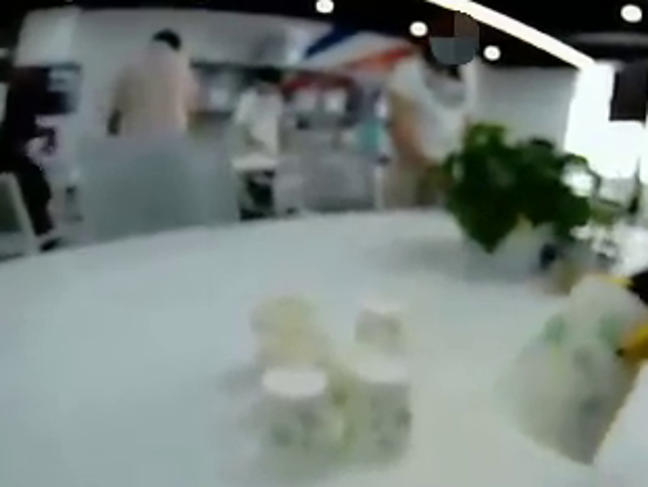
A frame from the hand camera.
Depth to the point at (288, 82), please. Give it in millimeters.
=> 5129
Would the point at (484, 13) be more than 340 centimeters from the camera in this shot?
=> Yep.
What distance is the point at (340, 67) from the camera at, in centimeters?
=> 532.1
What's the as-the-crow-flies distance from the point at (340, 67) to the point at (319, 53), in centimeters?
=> 33.1
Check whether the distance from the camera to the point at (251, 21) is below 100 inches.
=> Nope.
